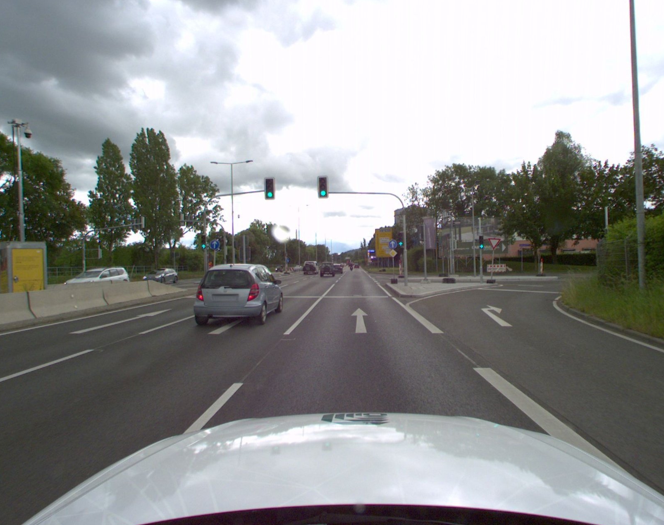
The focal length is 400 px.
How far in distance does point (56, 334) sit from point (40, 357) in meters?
2.53

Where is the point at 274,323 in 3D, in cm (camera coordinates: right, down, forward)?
(-148, 157, 1061)

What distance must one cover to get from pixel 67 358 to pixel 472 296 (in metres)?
15.9

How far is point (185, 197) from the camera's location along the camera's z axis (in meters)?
69.3

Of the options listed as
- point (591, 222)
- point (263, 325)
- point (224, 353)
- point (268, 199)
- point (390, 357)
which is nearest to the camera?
point (390, 357)

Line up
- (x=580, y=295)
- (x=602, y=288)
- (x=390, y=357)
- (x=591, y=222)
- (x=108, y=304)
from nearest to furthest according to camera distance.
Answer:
(x=390, y=357), (x=580, y=295), (x=602, y=288), (x=108, y=304), (x=591, y=222)

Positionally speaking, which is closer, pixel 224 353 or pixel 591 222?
pixel 224 353

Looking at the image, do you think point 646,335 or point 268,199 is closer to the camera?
point 646,335

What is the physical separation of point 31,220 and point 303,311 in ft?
140

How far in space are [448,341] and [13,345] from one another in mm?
8512

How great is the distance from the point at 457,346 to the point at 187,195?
6831cm

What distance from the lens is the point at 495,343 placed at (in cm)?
740

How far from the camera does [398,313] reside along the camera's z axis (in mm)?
12158

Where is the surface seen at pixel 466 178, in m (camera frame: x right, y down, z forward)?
(20.02, -12.28, 58.75)

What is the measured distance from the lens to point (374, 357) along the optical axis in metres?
6.43

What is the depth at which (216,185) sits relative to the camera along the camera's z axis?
75.8m

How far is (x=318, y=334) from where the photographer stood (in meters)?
8.79

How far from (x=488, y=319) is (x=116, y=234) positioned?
45.9m

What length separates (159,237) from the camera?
2265 inches

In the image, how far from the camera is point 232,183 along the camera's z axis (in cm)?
3903

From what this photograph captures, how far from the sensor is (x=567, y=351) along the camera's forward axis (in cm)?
664

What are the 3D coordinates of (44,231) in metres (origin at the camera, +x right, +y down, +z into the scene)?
(-32.25, -3.47, 46.53)

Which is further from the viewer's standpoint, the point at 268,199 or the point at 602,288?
the point at 268,199
